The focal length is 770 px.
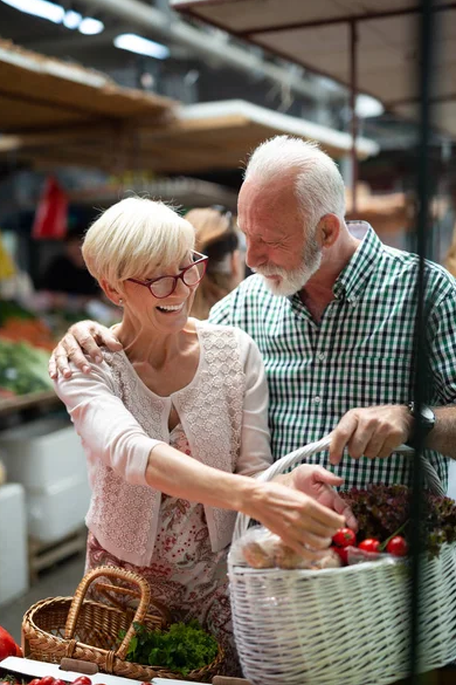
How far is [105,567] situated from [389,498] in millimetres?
551

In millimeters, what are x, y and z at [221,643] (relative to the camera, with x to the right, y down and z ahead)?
(-13, 625, 1594)

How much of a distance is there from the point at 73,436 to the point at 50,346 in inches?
37.9

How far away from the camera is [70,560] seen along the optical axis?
4.38 m

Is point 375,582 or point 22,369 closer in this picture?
point 375,582

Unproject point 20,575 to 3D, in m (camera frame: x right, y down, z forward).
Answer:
(-1.03, 1.16, 3.82)

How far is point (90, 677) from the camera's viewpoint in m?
1.35

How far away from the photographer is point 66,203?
5.42m

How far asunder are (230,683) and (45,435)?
322 cm

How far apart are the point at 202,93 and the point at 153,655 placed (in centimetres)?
440

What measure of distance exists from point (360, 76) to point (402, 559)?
2.56 metres

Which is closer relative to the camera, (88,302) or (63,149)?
(63,149)

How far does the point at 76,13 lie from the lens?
381 cm

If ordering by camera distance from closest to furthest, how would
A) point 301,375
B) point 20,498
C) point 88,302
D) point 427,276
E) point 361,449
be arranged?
1. point 427,276
2. point 361,449
3. point 301,375
4. point 20,498
5. point 88,302

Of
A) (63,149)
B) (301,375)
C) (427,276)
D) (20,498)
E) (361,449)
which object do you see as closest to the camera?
(427,276)

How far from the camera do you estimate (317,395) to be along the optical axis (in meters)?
1.73

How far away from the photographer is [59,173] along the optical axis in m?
6.06

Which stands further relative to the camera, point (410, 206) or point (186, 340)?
point (186, 340)

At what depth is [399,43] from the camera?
2.65 metres

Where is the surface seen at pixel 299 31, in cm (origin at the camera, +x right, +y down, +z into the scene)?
(24, -105, 259)

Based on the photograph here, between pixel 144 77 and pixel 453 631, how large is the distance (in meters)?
3.07

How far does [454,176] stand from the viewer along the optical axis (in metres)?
3.23

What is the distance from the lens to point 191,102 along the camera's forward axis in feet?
14.0
